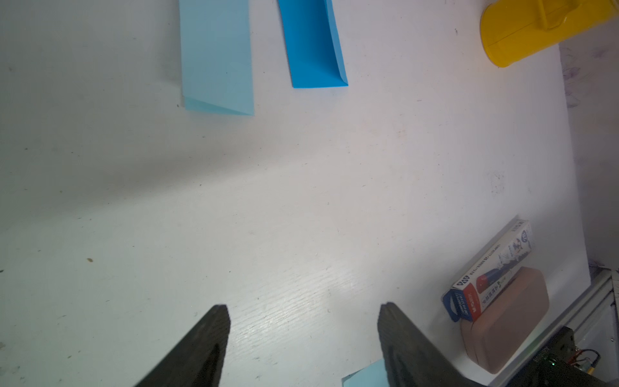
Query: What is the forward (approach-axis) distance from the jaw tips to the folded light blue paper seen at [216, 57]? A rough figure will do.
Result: 13 centimeters
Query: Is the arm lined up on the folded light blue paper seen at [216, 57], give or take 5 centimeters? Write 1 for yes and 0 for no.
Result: 0
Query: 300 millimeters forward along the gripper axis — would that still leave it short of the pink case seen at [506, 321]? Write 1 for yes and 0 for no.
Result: 0
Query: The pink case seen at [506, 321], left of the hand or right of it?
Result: right
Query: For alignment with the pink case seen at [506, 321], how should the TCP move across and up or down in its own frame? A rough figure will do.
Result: right by 28 centimeters / down by 20 centimeters
